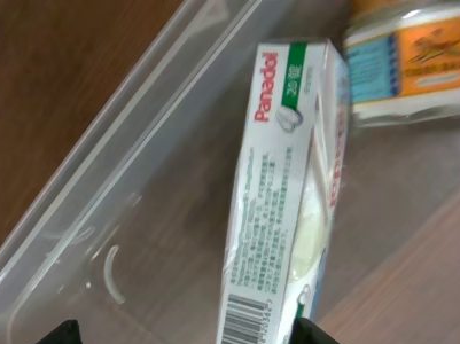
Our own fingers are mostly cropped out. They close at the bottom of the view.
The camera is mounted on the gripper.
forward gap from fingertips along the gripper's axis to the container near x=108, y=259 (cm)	10
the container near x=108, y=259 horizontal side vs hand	left
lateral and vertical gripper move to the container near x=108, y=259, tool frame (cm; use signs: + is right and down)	-4, 4
